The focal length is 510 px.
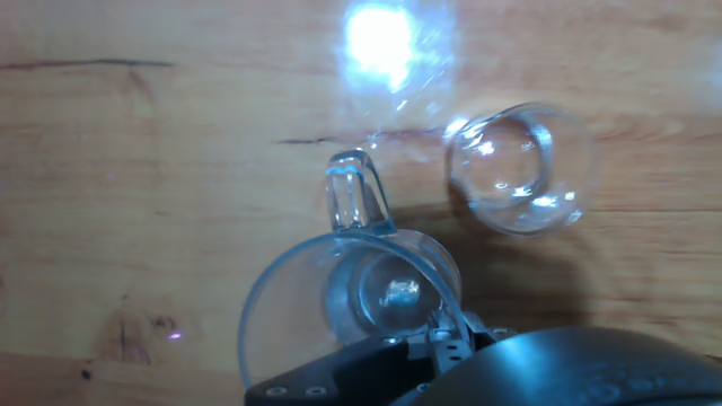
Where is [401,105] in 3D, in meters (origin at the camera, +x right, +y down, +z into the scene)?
(0.028, -0.084, 0.429)

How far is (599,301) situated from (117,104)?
0.454m

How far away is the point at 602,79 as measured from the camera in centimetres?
41.9

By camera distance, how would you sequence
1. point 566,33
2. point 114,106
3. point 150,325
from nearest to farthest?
point 566,33
point 114,106
point 150,325

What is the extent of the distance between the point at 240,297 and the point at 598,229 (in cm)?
32.2

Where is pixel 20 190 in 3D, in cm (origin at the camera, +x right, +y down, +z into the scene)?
(-30.9, -1.4, 45.6)

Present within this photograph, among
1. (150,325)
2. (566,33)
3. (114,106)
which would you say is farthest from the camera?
(150,325)

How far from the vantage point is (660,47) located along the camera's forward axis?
41.2 cm

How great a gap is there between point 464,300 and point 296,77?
0.802ft

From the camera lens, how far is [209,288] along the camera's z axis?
465mm

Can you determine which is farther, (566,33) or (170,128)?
(170,128)

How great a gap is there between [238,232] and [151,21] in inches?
7.50

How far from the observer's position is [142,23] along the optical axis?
0.426 metres

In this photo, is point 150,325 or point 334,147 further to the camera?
point 150,325

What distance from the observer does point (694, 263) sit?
1.462 ft

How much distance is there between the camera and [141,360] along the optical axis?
47.9cm

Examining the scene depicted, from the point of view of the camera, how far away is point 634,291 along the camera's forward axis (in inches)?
17.80

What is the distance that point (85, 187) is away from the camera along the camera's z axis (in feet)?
1.487

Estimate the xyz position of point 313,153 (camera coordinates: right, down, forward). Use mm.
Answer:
(-48, -44, 440)

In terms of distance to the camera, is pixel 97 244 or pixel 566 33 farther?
pixel 97 244

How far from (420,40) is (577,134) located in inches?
6.02

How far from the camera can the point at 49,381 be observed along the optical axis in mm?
486
